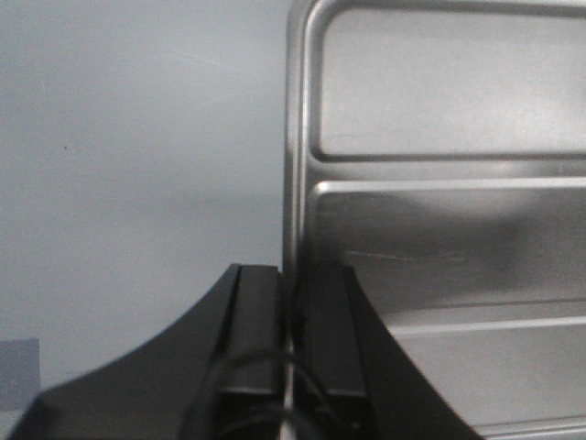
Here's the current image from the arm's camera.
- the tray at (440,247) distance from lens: 6 inches
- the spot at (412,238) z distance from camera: 6 inches
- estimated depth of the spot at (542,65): 5 inches
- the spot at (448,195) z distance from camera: 6 inches
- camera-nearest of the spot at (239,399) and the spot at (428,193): The spot at (239,399)
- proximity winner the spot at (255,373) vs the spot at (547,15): The spot at (255,373)
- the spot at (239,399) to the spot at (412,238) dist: 4 inches
